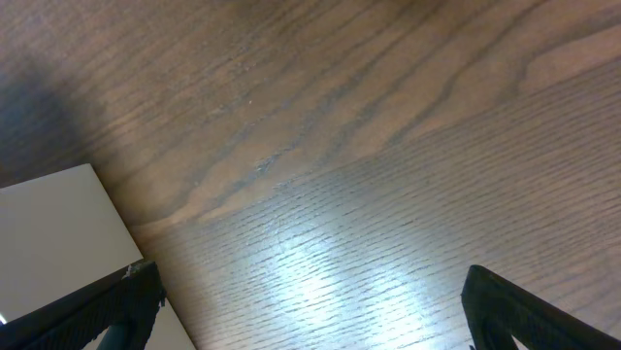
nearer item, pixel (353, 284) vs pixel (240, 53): Pixel (240, 53).
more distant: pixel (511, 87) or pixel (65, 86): Pixel (65, 86).
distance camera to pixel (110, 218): 9 inches.
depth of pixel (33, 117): 9 inches.
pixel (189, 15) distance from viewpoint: 8 inches.
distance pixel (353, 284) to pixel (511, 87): 6 inches.
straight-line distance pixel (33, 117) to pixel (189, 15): 6 inches.
